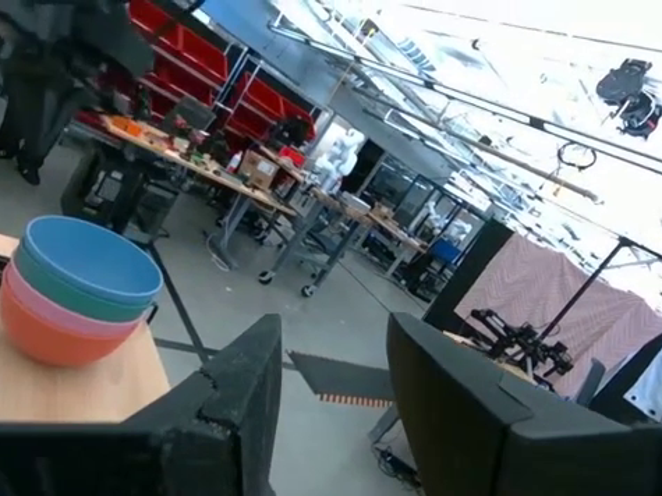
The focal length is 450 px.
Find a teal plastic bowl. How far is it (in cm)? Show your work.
Position in the image: (71, 298)
Opposite edges: (15, 265), (138, 317)
Apparent size = √((138 - 15)² + (317 - 265)²) = 134 px
Real size ≈ 13.4 cm
Distance = focal length · real size / apparent size = 450 · 13.4 / 134 = 45.0 cm
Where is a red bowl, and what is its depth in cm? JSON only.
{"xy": [59, 347], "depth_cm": 45.7}
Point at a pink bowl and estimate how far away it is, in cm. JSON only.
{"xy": [41, 305], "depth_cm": 44.3}
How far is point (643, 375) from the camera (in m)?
3.472
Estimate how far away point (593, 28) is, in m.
3.381
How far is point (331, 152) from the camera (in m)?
3.736
